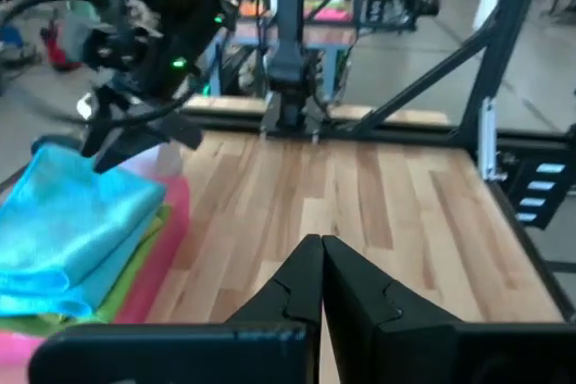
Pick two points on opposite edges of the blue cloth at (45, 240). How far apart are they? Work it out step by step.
Actual size ≈ 17.4 cm
Opposite edges: (0, 314), (90, 169)
Apparent size = √((90 - 0)² + (314 - 169)²) = 171 px
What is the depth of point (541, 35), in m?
4.60
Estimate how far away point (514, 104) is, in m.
2.74
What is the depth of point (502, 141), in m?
0.70
